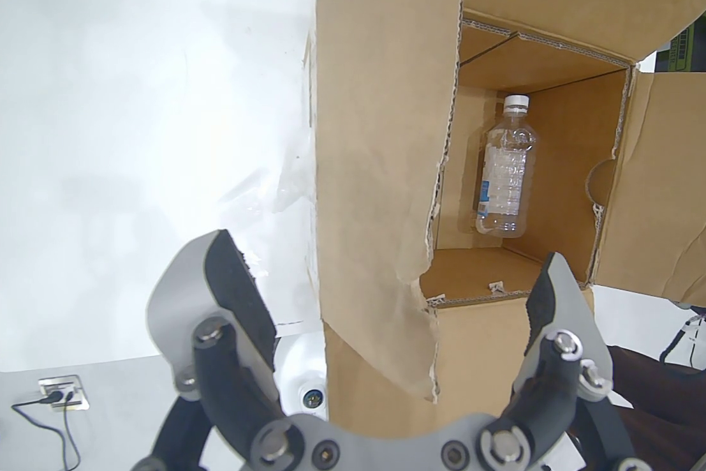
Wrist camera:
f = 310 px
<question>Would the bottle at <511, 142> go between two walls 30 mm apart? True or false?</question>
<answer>False</answer>
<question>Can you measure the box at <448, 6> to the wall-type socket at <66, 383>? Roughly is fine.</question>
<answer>1333 mm</answer>
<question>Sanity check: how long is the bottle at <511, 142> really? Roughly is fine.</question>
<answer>184 mm</answer>
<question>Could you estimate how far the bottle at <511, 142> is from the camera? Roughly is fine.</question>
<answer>383 mm</answer>
